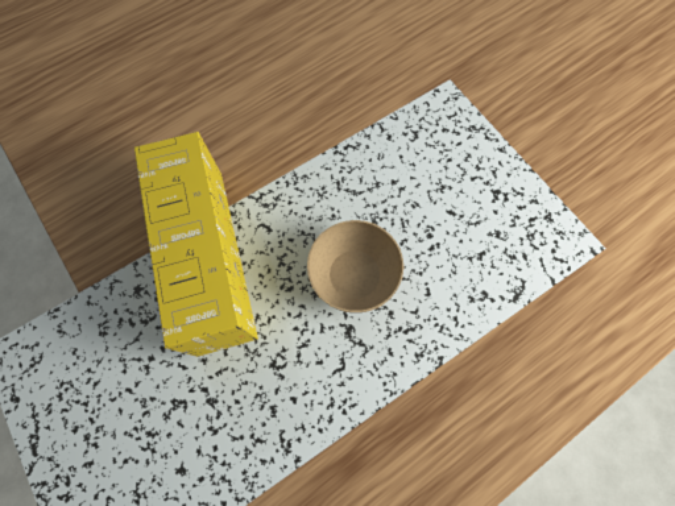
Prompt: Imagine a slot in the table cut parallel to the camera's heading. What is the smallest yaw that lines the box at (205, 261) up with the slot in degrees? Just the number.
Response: 14

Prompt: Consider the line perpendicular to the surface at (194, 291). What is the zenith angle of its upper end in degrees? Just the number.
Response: 0

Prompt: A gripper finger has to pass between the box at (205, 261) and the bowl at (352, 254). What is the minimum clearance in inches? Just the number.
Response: 2.4

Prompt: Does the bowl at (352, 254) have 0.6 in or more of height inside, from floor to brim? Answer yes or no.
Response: yes

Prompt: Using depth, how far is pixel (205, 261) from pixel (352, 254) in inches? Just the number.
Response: 5.6

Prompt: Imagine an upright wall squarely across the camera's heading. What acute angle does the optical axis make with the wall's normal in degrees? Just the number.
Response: 71

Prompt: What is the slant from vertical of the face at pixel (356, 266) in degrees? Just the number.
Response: 90

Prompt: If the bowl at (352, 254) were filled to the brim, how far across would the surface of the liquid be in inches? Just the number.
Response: 3.3

